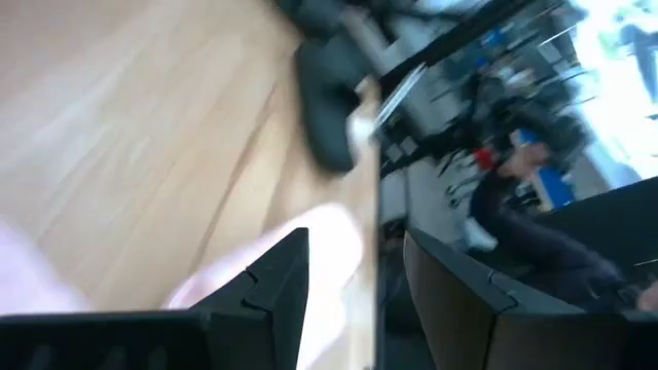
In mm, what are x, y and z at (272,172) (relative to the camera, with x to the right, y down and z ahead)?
(-59, -16, 332)

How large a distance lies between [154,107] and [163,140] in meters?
0.03

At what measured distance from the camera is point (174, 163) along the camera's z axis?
248 mm

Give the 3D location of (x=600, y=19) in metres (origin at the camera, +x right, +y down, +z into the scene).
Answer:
(2.275, -1.431, 2.781)

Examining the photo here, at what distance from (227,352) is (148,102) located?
10.20 inches

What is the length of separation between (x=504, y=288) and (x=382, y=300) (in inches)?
13.99

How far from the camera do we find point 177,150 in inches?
10.02

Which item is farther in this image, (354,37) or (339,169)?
(354,37)

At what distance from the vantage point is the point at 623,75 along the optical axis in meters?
2.75

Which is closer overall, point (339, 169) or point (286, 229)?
point (286, 229)

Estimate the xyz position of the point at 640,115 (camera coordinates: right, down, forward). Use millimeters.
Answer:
(2538, -598, 2709)

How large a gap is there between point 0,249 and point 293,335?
6.57 inches

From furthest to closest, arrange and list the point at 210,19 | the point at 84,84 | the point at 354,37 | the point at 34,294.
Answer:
the point at 354,37 → the point at 210,19 → the point at 84,84 → the point at 34,294

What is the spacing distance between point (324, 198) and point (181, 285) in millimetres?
198

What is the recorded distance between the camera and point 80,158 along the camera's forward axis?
0.650ft

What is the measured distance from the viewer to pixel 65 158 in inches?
7.54

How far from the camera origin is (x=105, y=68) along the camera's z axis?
0.765 ft

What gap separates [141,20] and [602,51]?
3685mm

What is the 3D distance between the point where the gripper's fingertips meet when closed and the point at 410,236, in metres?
0.02

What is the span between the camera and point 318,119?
41.1 cm

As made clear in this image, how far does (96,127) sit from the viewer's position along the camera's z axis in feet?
0.70

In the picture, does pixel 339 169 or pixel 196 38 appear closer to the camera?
pixel 196 38

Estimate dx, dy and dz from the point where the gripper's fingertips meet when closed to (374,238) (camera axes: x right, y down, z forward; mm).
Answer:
(47, 48, 332)

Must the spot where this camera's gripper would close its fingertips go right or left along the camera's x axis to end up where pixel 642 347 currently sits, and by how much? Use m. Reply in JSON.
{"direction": "right", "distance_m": 0.024}

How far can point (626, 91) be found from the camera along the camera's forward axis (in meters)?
2.75

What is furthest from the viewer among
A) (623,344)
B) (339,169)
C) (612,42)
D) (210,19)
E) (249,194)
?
(612,42)

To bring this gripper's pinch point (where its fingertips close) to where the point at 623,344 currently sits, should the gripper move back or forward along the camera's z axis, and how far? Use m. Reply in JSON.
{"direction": "back", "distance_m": 0.073}
